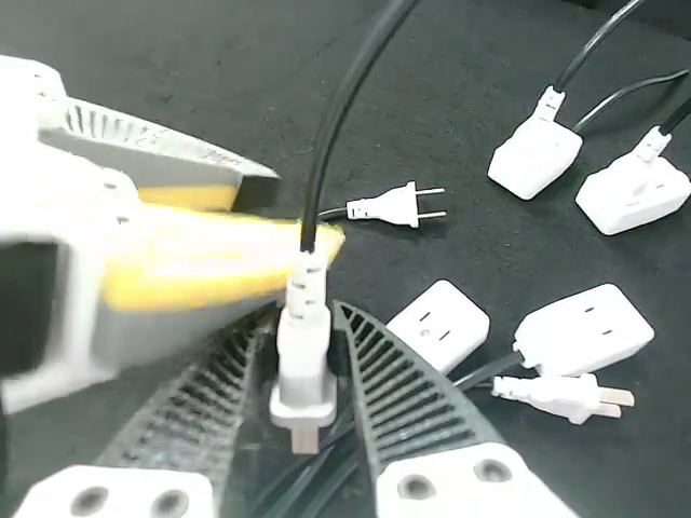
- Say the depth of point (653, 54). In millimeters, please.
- Around 346 millimeters
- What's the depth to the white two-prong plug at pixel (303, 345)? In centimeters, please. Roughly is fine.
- Around 11 centimeters
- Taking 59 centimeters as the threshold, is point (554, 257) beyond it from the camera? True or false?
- False
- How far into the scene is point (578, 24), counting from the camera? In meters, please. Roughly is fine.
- Around 0.37 meters
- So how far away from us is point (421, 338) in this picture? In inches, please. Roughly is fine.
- Around 8 inches
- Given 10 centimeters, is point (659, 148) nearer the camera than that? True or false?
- False
